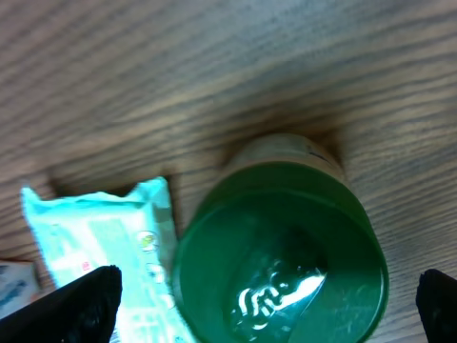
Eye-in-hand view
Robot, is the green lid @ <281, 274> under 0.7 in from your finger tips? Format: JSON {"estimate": true}
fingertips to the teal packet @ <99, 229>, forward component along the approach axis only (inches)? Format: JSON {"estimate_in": 2.2}
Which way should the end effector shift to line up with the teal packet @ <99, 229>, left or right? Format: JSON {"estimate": "left"}
